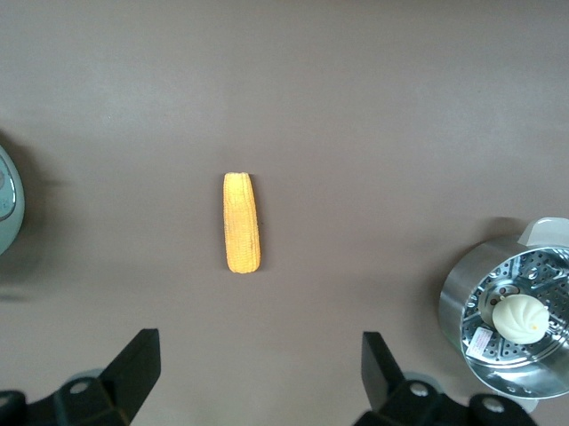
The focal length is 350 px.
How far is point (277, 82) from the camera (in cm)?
51.3
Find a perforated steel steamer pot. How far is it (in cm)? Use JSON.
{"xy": [462, 311], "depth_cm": 49.1}
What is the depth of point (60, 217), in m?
0.553
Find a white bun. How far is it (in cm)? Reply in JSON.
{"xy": [522, 318], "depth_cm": 50.5}
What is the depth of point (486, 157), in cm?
52.9
